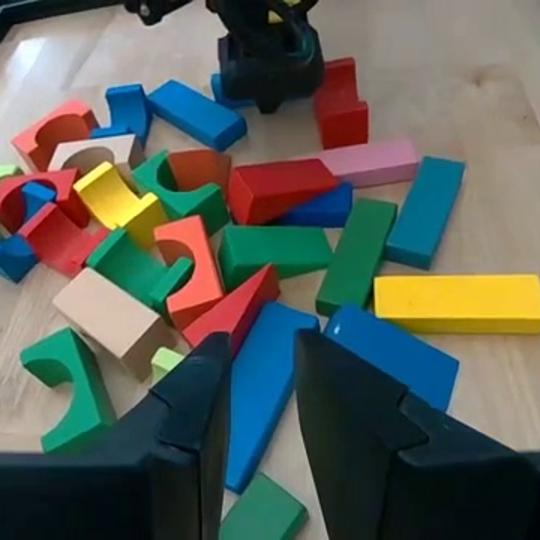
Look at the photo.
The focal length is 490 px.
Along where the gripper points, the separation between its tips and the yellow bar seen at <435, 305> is 117 mm.
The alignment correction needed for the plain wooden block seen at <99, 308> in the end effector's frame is 73 mm left and 48 mm down.
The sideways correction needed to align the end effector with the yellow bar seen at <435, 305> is 93 mm right.
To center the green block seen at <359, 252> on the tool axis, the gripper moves 64 mm right and 22 mm down.
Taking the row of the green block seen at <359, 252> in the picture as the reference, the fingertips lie below it.
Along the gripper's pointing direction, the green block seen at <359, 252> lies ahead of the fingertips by 152 mm.
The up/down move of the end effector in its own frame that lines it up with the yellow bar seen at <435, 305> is 37 mm down.
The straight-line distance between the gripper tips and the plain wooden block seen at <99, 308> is 164 mm.
